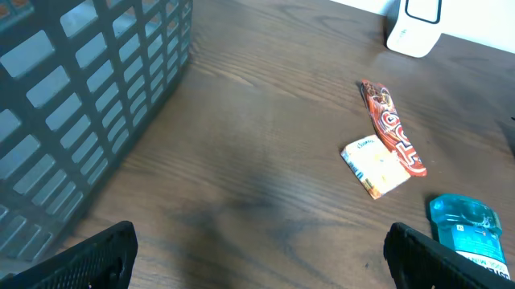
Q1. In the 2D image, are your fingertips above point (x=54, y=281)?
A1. yes

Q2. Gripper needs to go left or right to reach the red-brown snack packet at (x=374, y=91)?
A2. right

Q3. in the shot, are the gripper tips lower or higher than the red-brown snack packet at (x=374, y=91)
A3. lower

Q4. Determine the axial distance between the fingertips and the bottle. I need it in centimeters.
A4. about 17 centimetres

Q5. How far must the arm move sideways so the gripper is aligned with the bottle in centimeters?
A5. right: 25 centimetres

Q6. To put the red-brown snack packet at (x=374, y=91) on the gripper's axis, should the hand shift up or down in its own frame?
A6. down

